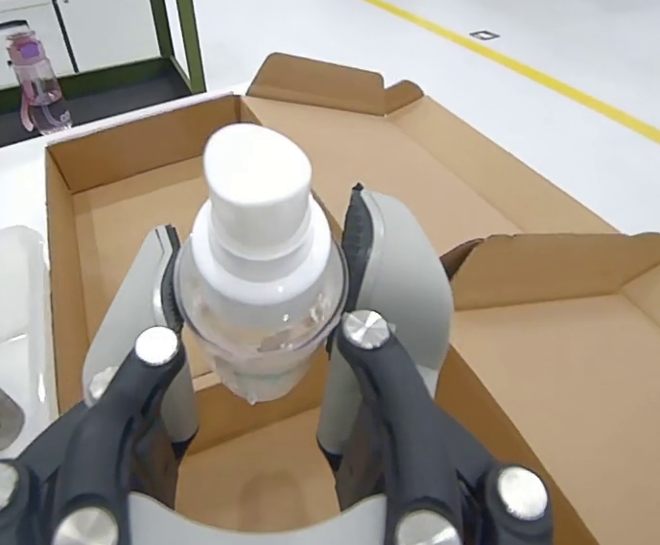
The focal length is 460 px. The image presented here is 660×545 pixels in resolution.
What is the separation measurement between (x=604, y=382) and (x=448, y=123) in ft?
1.19

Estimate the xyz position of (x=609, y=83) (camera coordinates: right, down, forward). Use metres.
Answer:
(1.176, -0.791, 1.935)

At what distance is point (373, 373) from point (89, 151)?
0.48 m

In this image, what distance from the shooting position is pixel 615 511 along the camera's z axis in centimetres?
23.1

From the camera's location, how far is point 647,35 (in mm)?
2333

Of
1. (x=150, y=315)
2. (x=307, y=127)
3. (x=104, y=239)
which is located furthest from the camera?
(x=307, y=127)

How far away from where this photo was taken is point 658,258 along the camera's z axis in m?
0.40

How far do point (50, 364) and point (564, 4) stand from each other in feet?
10.79

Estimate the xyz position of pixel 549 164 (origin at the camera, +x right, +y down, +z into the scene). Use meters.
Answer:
(0.704, -0.350, 1.516)

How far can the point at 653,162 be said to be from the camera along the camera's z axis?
1543 millimetres

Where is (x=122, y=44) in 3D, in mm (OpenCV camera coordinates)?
(-851, -928, 1707)

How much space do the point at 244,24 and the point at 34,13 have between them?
117.9cm

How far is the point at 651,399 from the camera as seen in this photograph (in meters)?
0.30

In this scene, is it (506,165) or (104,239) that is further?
(506,165)

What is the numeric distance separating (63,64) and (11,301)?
1754 millimetres

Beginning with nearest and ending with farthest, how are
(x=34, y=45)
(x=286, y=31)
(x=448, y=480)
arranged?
(x=448, y=480) → (x=34, y=45) → (x=286, y=31)

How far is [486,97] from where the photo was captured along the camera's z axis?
1826 millimetres

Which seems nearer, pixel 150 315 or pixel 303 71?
pixel 150 315

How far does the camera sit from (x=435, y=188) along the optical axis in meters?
0.46

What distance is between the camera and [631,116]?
1.74 m

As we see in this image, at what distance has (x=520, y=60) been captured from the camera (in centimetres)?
207.7

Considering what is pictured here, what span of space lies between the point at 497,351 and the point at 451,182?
0.806 ft

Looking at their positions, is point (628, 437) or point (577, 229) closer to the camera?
point (628, 437)
